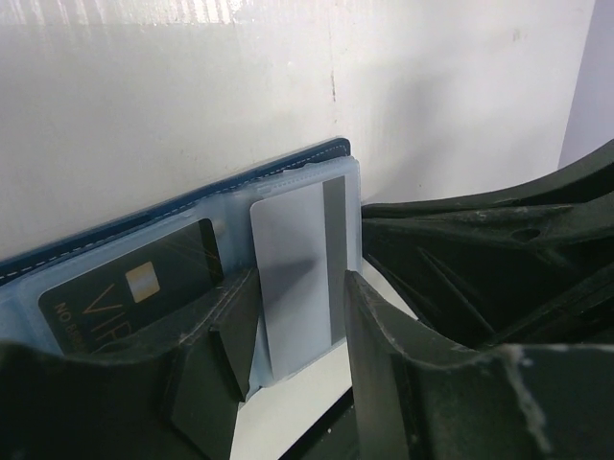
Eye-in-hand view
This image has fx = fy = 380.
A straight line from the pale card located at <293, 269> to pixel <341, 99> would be 8.0 centimetres long.
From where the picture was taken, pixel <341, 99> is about 17.0 centimetres away.
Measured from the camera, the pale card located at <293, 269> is 15.6 centimetres away.
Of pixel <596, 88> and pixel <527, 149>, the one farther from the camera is pixel <596, 88>.
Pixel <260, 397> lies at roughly 18.3 centimetres from the camera.
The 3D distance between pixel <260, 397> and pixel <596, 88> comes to 61.7 centimetres.
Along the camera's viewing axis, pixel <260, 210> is 13.7 centimetres out.
